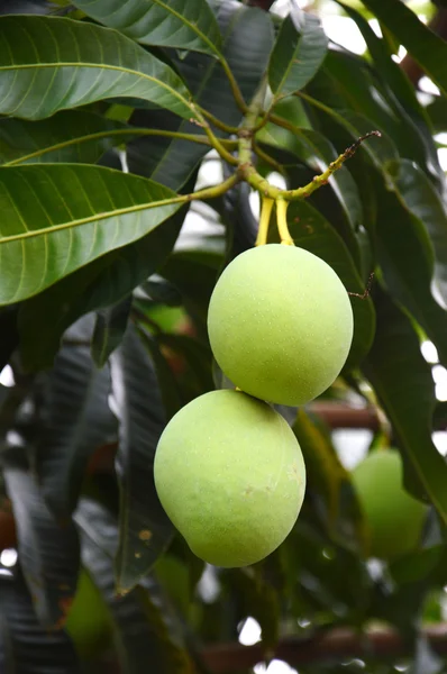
Operator: I want to know how far the small unripe fruit at (230, 477) is from the elongated leaf at (137, 461).
Options: 12.5 centimetres | 26.5 centimetres
Robot: 26.5 centimetres
Operator: I want to know how far the surface at (2, 136) is from the surface at (308, 322).
Options: 24.7 centimetres | 74.8 centimetres | 43.0 centimetres
Robot: 24.7 centimetres
Operator: I want to know how far the surface at (335, 525) is from the surface at (191, 460).
Options: 52.5 centimetres | 31.5 centimetres
Robot: 52.5 centimetres
Operator: At what distance from the camera does the surface at (335, 525) appear?
Options: 113.6 centimetres | 216.6 centimetres | 412.7 centimetres
Robot: 113.6 centimetres
Operator: Which has more distance from the camera: the small unripe fruit at (230, 477) or the elongated leaf at (137, 461)?
Options: the small unripe fruit | the elongated leaf
Robot: the elongated leaf
Operator: Distance of the surface at (2, 136) from the lens?
Options: 41.0 centimetres | 77.2 centimetres | 145.3 centimetres
Robot: 77.2 centimetres
Operator: Checking: how far is the surface at (191, 460) from my camera right now?
Options: 31.3 centimetres | 63.4 centimetres
Robot: 63.4 centimetres
